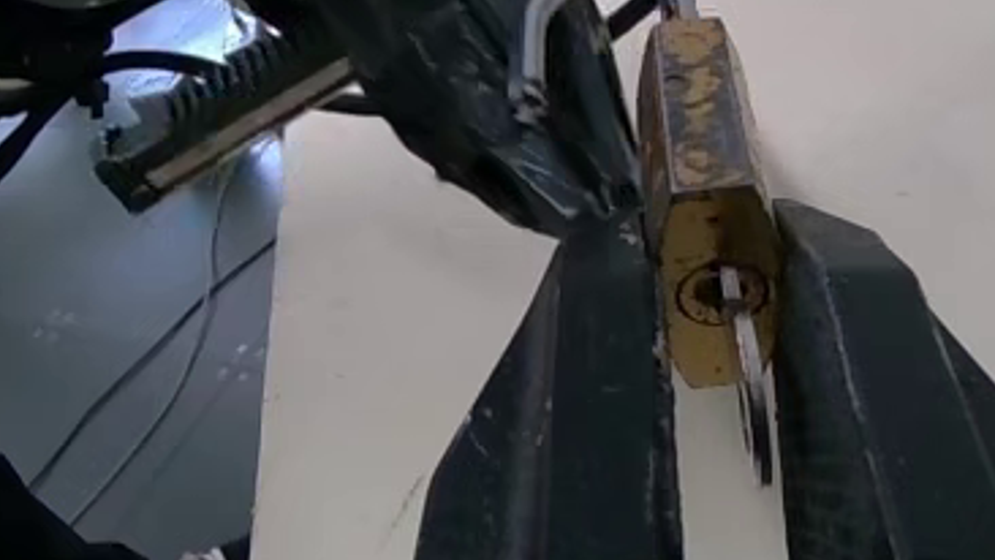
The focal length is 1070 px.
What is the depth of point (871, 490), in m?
0.063
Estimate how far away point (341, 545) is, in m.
0.245
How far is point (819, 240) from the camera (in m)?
0.086
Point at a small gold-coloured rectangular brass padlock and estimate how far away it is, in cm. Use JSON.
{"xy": [708, 210], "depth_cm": 8.9}
